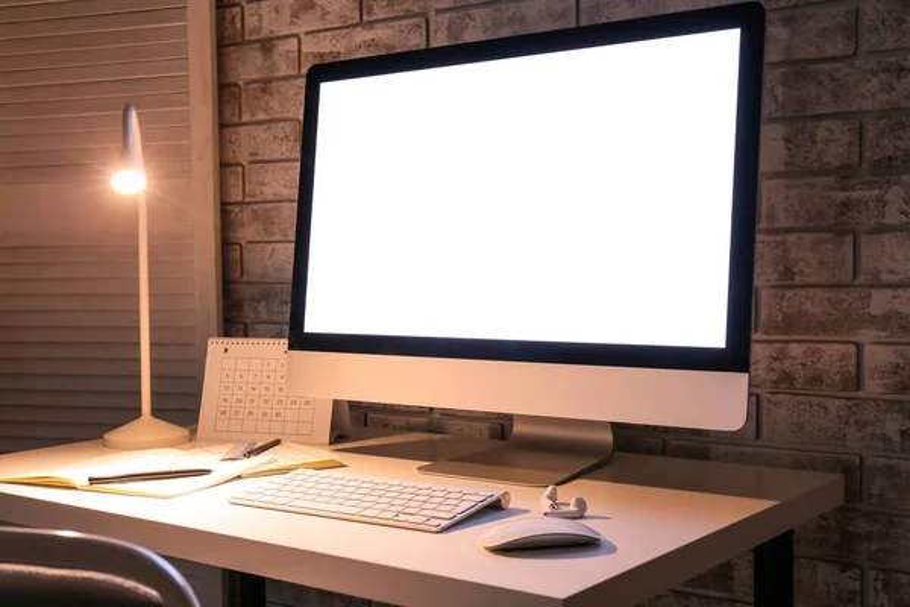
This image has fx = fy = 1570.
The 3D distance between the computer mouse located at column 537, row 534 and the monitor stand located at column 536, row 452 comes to 0.34 metres.
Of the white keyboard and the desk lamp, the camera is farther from the desk lamp.
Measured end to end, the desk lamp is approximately 0.39 metres.
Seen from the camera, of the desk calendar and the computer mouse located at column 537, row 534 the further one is the desk calendar.
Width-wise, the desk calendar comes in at 0.16 metres.
